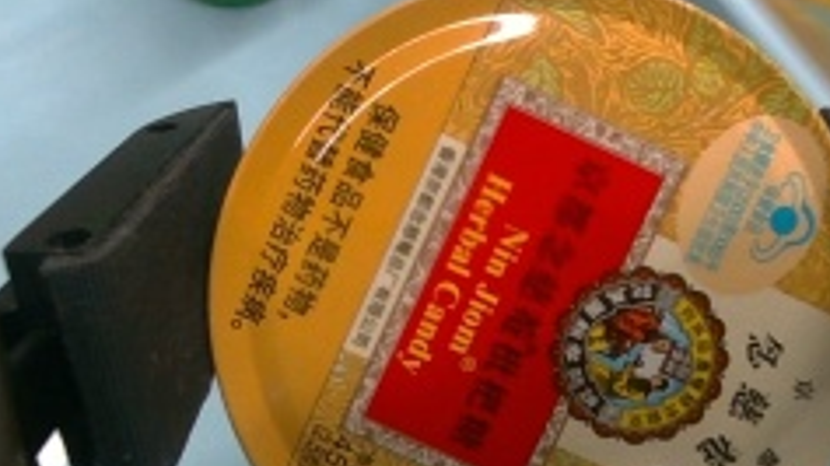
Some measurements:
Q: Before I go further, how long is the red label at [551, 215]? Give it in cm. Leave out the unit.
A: 3.3
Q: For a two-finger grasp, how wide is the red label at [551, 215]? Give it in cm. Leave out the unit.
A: 1.3
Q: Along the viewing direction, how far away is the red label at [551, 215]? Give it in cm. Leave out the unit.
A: 7.3
